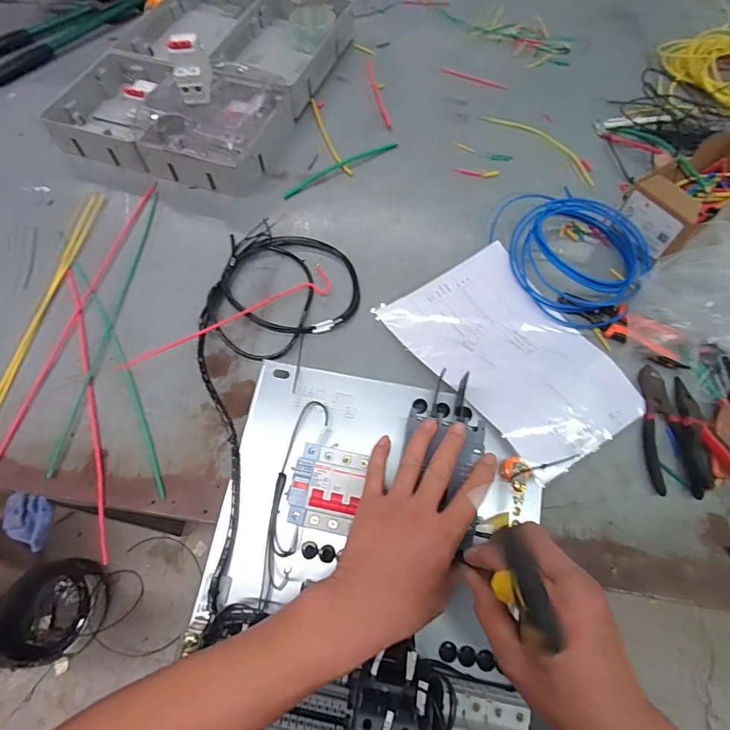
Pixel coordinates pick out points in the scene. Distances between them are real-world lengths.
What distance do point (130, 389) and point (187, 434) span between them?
9.3cm

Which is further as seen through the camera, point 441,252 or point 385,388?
point 441,252

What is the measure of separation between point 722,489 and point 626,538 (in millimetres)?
128

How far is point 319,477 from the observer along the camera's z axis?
40.4 cm

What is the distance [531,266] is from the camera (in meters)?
0.605

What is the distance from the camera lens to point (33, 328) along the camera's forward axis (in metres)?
0.577

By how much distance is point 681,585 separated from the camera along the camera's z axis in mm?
449

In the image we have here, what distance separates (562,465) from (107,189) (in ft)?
2.474

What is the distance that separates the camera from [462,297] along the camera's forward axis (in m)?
0.600

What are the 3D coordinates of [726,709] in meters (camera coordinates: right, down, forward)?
(0.743, 0.708, 0.902)

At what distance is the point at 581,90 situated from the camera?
79.6 cm

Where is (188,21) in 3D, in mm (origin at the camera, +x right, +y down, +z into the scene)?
(-359, -696, 890)

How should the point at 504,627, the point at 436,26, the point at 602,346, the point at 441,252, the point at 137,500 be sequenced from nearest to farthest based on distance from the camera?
1. the point at 504,627
2. the point at 137,500
3. the point at 602,346
4. the point at 441,252
5. the point at 436,26

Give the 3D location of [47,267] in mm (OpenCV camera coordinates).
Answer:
(-448, -137, 619)

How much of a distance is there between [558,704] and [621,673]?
4.3 cm

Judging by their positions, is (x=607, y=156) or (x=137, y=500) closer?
(x=137, y=500)

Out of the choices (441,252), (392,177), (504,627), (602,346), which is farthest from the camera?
(392,177)

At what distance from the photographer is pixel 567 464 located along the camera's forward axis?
0.450 m

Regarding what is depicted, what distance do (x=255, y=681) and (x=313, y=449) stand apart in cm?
19.2

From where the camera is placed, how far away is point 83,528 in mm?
1048

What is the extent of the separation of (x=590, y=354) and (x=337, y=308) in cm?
32.7

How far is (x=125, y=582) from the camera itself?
0.982m

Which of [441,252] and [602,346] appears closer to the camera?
[602,346]
